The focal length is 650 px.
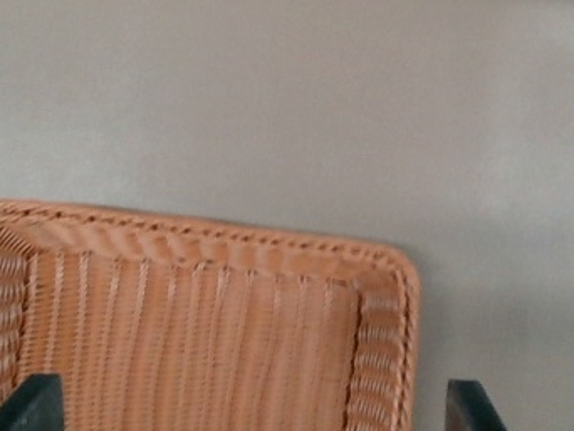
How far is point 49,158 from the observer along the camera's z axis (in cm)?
54.8

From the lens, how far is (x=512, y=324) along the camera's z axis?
0.560 metres

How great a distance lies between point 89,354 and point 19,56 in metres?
0.258

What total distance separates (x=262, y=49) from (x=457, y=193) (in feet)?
0.687

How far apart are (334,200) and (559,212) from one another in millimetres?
197

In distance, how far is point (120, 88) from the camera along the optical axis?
551 mm

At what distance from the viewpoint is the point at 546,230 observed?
22.11 inches

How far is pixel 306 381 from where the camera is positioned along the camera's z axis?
0.547 metres

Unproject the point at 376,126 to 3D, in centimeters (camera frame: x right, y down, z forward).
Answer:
(7.8, -7.7, 55.8)

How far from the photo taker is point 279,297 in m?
0.545

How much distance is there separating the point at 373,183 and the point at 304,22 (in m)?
0.152

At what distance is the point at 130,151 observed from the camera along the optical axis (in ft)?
1.806

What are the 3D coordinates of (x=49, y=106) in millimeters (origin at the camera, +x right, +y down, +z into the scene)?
(-201, -93, 549)

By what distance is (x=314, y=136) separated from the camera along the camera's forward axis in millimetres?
556

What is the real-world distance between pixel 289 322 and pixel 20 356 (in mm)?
220

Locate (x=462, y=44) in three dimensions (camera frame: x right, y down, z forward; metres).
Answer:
(0.155, -0.151, 0.561)

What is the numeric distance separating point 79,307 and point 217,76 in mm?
224

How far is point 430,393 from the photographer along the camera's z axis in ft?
1.826
